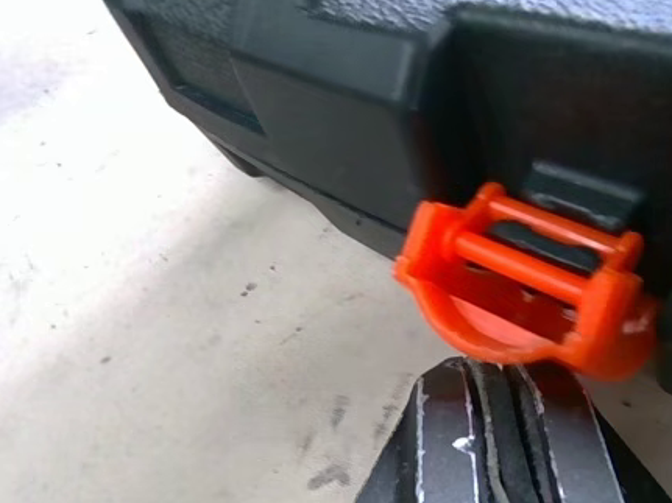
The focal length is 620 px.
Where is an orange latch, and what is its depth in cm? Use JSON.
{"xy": [534, 285], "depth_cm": 6.9}
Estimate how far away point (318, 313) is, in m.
0.12
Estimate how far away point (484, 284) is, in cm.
7.5
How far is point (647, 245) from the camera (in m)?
0.07
